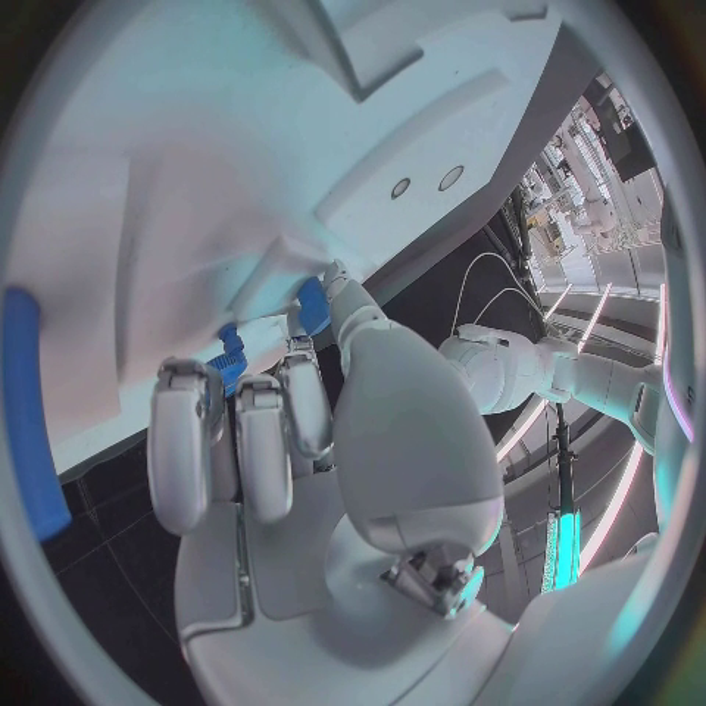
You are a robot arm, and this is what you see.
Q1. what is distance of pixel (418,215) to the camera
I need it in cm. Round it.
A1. 14 centimetres

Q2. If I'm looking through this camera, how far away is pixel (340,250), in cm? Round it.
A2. 13 centimetres

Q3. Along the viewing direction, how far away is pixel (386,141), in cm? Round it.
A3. 6 centimetres

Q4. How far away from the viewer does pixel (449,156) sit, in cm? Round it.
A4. 8 centimetres

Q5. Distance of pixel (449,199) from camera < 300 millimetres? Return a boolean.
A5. True

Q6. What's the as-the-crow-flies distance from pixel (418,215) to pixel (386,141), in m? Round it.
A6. 0.09 metres

